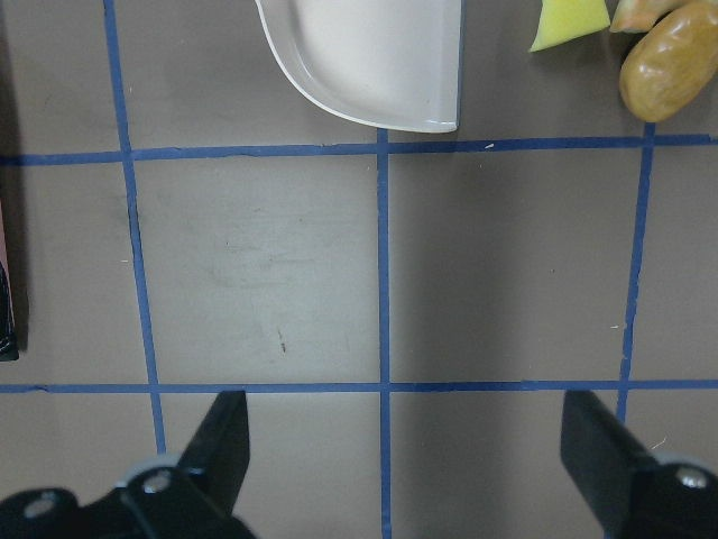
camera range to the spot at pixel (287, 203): 19.4 inches
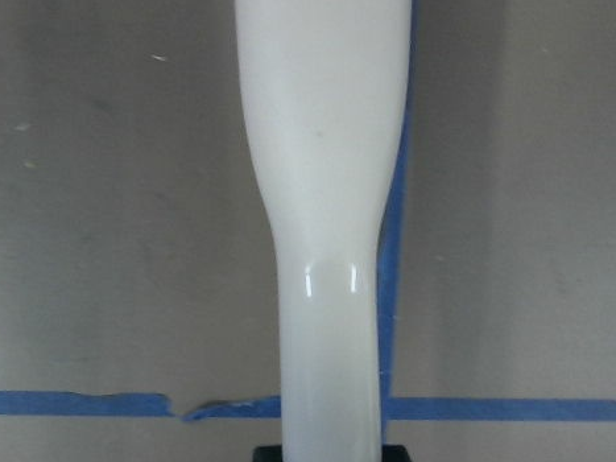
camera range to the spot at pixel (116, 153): 8.7 inches
